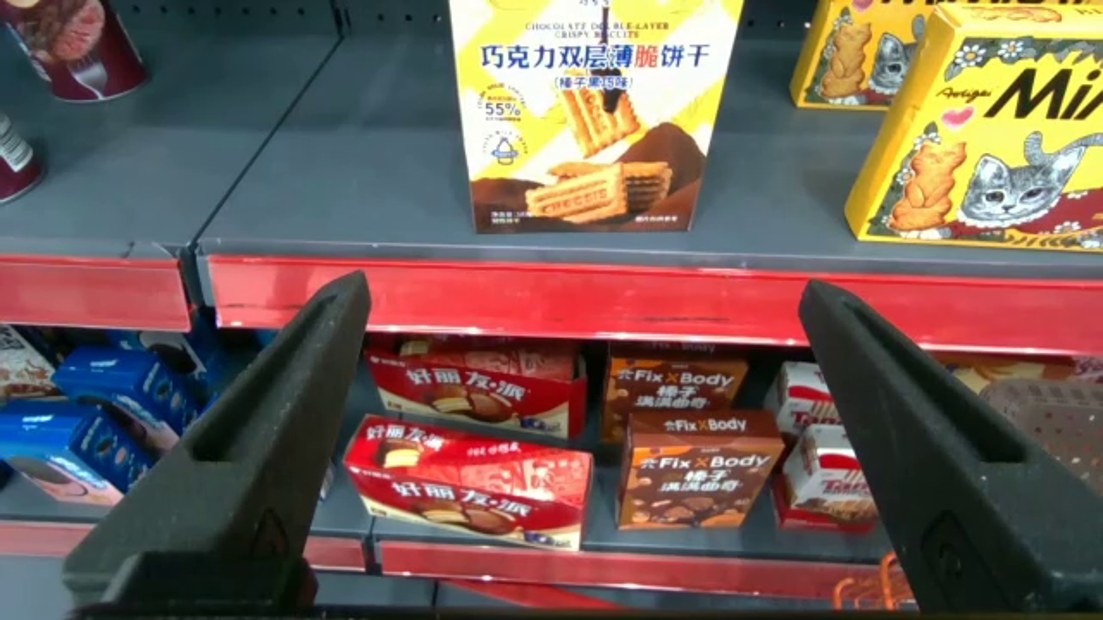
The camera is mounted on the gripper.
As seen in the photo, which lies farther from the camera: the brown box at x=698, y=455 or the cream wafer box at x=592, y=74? brown box
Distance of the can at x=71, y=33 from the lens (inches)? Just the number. 15.5
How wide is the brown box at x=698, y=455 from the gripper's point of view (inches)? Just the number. 5.5
